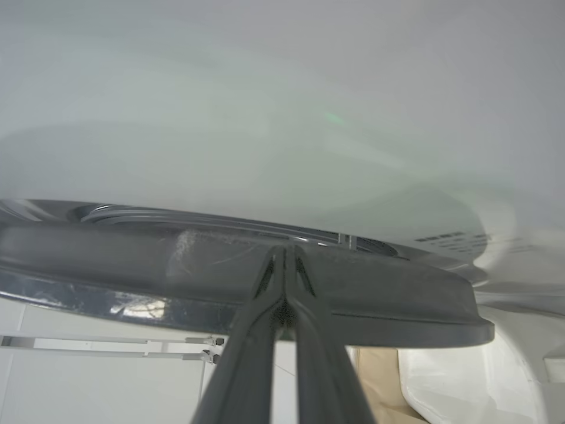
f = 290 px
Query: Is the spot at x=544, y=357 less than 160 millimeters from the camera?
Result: No.
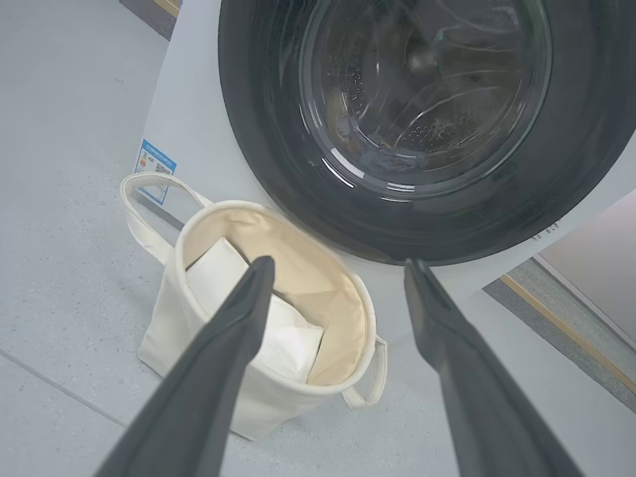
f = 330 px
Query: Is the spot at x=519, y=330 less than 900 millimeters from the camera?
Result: No.
